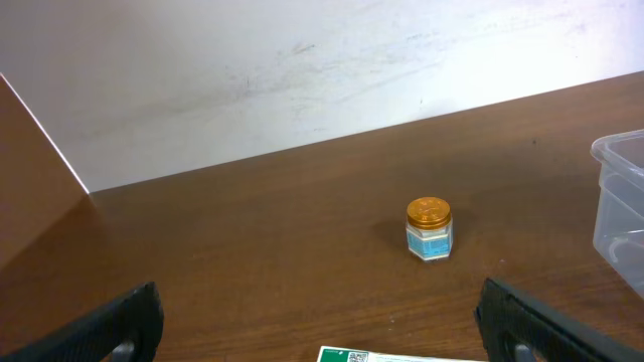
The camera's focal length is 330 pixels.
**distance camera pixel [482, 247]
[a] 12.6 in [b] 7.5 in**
a

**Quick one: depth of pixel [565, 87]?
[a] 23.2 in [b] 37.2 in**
a

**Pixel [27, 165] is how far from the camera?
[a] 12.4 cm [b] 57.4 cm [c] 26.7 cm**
b

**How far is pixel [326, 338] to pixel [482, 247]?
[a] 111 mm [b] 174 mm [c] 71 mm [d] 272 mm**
b

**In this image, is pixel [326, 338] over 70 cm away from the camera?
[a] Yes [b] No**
b

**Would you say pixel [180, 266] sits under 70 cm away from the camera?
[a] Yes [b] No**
a

